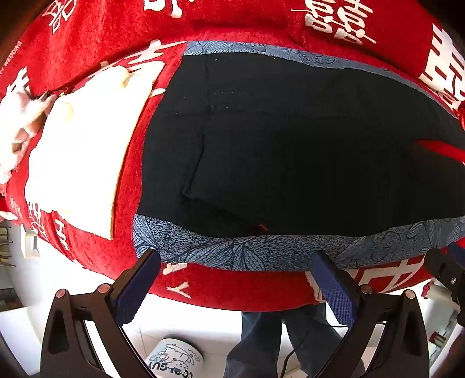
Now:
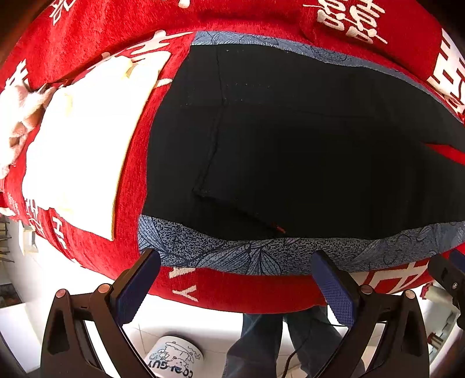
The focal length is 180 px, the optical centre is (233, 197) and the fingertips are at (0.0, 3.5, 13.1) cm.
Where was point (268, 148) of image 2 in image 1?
[252, 151]
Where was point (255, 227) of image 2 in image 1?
[239, 225]
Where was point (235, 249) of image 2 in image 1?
[219, 245]
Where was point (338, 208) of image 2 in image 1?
[319, 207]
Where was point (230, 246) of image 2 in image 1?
[215, 242]
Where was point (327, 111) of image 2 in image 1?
[312, 113]
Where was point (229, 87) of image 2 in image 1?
[216, 95]
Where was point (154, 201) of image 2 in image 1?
[148, 202]
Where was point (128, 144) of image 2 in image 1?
[125, 151]
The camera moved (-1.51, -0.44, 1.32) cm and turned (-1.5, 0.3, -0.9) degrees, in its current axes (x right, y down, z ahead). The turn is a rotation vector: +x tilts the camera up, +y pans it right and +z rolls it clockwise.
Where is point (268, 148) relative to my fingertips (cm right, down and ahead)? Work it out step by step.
Match in image 1: (252, 151)
Lens distortion: too large to triangulate
Depth by eye ~ 16.0 cm
Right of the camera ~ 3.3 cm
Down from the camera ~ -4.5 cm
Offset = (right, down, depth) - fingertips = (3.3, -4.5, 16.0) - (0.0, 3.5, 13.1) = (3.3, -8.0, 2.9) cm
Between the fingers? no
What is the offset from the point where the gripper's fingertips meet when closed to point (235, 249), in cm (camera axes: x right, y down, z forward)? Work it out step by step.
Match in image 1: (219, 245)
Lens distortion: small
Corrected for the turn = (219, 245) rotated by (1.5, -0.3, 0.9) degrees = (217, 240)
Parallax in x = 217 - 235 = -18 px
Pixels from centre = 217 - 233 = -16 px
Depth = (focal length * move right - pixels from centre * move ahead) / parallax = (180 * (-1.51) - (-16) * 1.32) / (-18) = (-271.8 - (-21.12)) / (-18) = -250.68 / (-18) = 13.9 cm
Right of the camera = (x - centre x) * depth / focal length = (235 - 233) * 13.9 / 180 = 0.2 cm
Down from the camera = (y - centre y) * depth / focal length = (249 - 197) * 13.9 / 180 = 4.0 cm
Offset = (right, down, depth) - fingertips = (0.2, 4.0, 13.9) - (0.0, 3.5, 13.1) = (0.2, 0.5, 0.8) cm
Between the fingers? maybe
